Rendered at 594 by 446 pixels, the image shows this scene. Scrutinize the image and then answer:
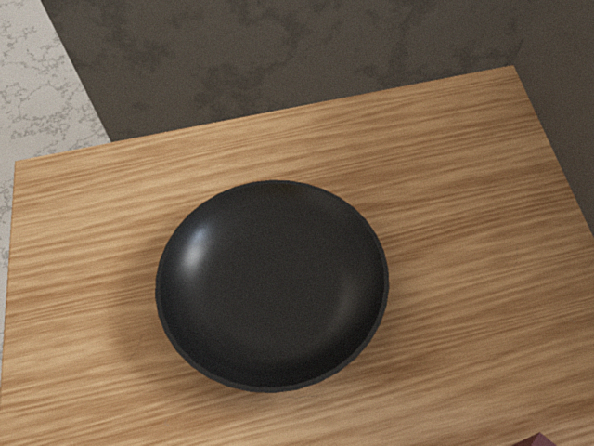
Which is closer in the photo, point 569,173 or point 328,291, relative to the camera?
point 328,291

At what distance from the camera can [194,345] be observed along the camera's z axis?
0.983 feet

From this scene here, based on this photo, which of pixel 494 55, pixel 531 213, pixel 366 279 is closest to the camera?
pixel 366 279

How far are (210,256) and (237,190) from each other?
48 mm

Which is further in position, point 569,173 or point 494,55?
point 494,55

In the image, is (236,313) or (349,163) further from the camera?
(349,163)

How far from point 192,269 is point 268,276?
50 millimetres

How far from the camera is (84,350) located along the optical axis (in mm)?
317

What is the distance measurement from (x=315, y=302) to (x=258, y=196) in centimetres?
8.3

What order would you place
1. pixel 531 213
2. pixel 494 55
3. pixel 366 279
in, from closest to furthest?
pixel 366 279, pixel 531 213, pixel 494 55

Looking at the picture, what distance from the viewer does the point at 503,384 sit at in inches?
11.85

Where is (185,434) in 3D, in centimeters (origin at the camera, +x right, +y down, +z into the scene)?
(-6.4, 12.0, 29.0)

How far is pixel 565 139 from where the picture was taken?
37.5cm

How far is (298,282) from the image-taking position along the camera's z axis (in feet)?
1.096

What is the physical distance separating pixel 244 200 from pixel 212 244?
0.038 metres

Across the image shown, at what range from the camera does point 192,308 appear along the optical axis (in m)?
0.319

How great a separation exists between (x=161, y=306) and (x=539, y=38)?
0.344m

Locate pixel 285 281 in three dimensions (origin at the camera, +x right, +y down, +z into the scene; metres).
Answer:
(-0.008, 0.038, 0.335)

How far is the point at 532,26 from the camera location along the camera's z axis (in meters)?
0.407

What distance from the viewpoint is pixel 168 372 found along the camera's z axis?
0.309 meters

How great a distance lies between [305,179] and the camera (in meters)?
0.383

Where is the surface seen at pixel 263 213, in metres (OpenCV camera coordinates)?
(-0.024, -0.007, 0.354)

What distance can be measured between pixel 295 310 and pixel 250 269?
0.138ft
